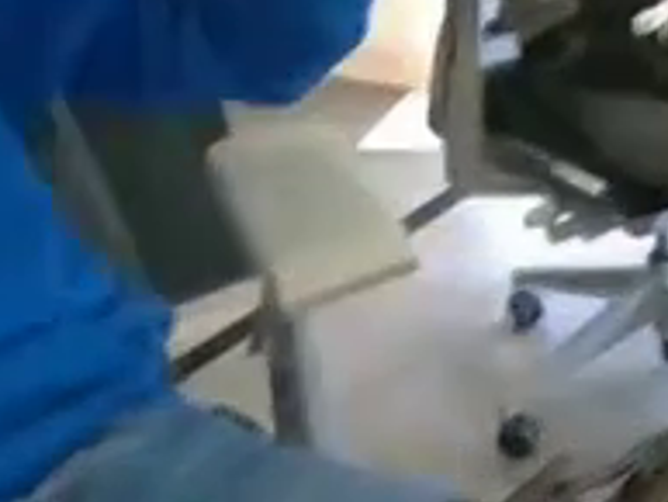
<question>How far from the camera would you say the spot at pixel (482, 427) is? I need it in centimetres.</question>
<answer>approx. 177.4 centimetres</answer>
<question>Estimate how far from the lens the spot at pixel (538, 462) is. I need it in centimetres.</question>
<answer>approx. 166.6 centimetres</answer>
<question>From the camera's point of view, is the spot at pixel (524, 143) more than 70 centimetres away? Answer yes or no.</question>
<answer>yes</answer>
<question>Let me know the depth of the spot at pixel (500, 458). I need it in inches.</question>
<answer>approx. 66.9 inches</answer>
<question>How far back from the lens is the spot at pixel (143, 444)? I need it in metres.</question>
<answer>approx. 0.753 metres</answer>
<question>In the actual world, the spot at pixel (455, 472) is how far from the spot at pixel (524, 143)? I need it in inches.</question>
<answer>approx. 20.3 inches</answer>
